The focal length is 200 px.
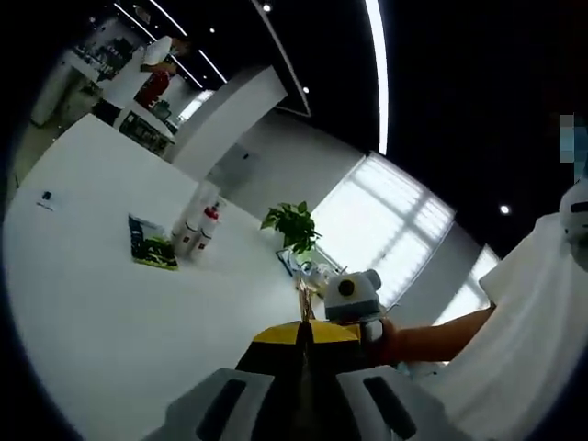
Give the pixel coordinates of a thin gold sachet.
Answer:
(304, 307)

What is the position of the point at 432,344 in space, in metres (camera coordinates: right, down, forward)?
(0.223, 0.193, 0.238)

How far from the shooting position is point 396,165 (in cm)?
271.9

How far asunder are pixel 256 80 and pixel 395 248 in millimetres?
3140

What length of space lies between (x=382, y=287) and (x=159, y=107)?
198.66 inches

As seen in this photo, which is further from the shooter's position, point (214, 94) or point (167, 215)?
point (214, 94)

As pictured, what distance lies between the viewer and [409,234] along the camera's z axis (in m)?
2.449

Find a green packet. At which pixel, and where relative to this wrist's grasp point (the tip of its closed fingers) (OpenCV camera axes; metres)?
(150, 245), offset (-0.328, -0.023, 0.200)

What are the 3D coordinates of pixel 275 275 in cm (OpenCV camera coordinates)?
(-12.7, 19.3, 87.0)

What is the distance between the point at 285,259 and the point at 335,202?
183.6 centimetres

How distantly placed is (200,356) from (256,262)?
0.607 m

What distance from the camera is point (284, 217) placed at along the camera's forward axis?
125.7 centimetres

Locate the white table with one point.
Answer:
[110,312]

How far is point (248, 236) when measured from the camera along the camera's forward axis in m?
1.087

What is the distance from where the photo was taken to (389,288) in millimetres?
2369

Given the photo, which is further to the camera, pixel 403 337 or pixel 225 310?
pixel 225 310

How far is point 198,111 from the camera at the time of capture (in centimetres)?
223.8

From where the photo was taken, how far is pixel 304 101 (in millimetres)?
2781

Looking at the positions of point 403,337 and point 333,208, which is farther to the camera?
point 333,208

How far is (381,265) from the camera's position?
2464 mm
